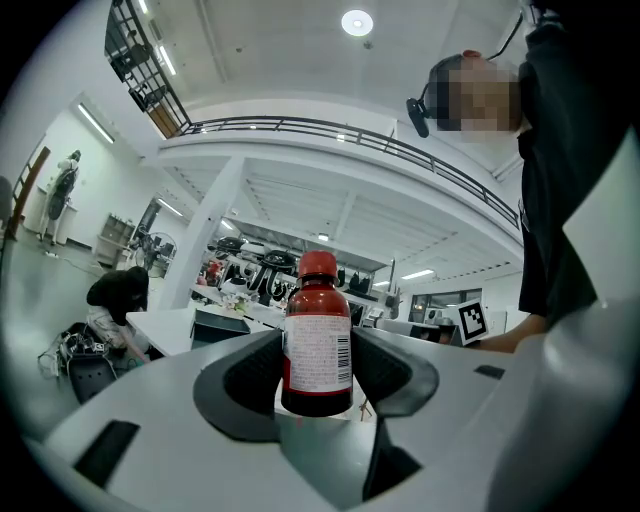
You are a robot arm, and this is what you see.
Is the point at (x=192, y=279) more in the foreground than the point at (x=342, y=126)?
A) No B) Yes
B)
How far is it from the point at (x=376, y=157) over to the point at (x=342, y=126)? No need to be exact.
4ft
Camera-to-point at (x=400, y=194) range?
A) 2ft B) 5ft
B)
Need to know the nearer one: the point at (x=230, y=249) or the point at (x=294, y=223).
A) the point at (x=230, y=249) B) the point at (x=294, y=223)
A)
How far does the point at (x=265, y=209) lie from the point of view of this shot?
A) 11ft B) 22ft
A)
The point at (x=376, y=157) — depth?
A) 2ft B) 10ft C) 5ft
C)
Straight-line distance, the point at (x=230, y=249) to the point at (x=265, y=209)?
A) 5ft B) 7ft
B)
